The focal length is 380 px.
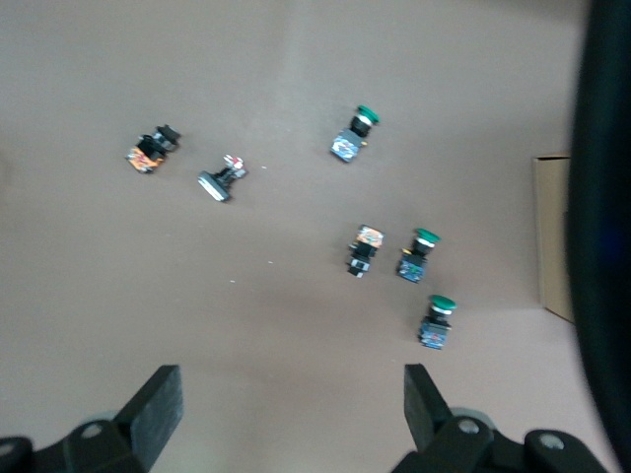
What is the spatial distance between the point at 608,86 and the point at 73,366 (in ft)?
2.494

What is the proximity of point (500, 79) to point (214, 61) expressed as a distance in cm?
41.6

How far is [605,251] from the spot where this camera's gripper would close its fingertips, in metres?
0.245

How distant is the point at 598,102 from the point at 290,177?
39.0 centimetres

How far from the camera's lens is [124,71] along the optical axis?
0.545 meters

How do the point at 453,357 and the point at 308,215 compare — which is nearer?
the point at 308,215

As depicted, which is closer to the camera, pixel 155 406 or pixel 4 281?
pixel 155 406

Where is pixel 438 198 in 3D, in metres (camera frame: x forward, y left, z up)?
(0.578, -0.183, 0.060)

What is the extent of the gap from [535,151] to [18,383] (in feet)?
2.946

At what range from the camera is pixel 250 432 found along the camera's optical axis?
25.05 inches

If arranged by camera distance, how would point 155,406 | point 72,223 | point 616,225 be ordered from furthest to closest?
point 72,223, point 616,225, point 155,406

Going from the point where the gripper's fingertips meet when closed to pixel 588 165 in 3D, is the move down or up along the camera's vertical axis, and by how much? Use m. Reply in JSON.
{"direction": "up", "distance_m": 0.112}

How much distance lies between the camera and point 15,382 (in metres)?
0.618

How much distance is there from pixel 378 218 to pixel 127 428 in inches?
19.67

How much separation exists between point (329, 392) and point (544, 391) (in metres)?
0.358

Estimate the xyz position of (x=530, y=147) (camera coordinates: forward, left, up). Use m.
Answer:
(0.568, -0.319, 0.136)

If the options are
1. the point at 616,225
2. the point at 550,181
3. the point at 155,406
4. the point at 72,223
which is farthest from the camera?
the point at 72,223

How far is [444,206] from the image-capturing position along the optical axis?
0.580 meters

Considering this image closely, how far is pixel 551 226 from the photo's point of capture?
55.3 centimetres

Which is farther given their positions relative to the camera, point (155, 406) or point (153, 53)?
point (153, 53)

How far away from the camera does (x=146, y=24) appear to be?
1.758ft

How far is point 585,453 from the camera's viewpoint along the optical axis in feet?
0.304

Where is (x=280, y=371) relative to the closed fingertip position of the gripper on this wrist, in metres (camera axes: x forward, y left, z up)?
(0.456, 0.050, -0.157)

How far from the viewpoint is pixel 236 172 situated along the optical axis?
555 mm

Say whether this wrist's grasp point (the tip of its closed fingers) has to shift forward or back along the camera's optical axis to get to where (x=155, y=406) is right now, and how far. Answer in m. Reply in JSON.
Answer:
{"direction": "back", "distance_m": 0.037}

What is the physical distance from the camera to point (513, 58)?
549mm

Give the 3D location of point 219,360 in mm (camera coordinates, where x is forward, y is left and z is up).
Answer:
(616, 159, -198)
